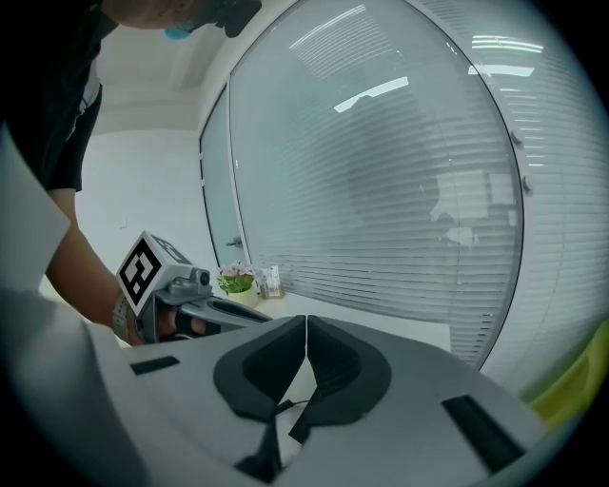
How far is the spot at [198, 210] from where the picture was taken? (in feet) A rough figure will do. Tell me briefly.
Roughly 4 ft from the viewpoint.

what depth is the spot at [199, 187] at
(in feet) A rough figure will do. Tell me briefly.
Depth: 4 ft.

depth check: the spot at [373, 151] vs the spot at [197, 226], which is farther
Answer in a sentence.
It would be the spot at [197, 226].

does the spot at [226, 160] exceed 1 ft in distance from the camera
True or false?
True.

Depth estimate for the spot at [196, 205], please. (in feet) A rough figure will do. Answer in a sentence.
That's 4 ft.

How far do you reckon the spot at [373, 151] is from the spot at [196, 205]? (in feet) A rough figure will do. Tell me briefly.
Roughly 6 ft in a straight line.

